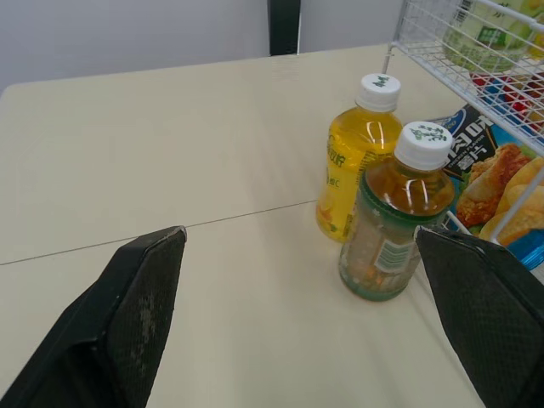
Checking: how far is the small yellow bottle at pixel [359, 157] from the amber bottle at pixel [393, 225] in inches? Reply in plain English.
Just about 2.6 inches.
Can you tell how far the small yellow bottle at pixel [359, 157] is from the camera in inches? Reply in plain English.
I'd estimate 10.3 inches.
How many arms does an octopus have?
An octopus has eight arms.
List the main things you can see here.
Two bottles, a table, a white wire rack, colourful packages, black gripper fingers
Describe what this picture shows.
Two drink bottles with white caps stand on a pale tabletop between black gripper fingers, next to a white wire rack with colourful packages.
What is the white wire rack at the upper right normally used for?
Holding and displaying goods
Can you tell how far pixel [195, 195] is from the camera in inches? Reply in plain English.
Around 15.2 inches.
checking depth order, pixel [224, 150] or the amber bottle at pixel [393, 225] nearer the camera? Reply in plain English.
The amber bottle at pixel [393, 225] is closer.
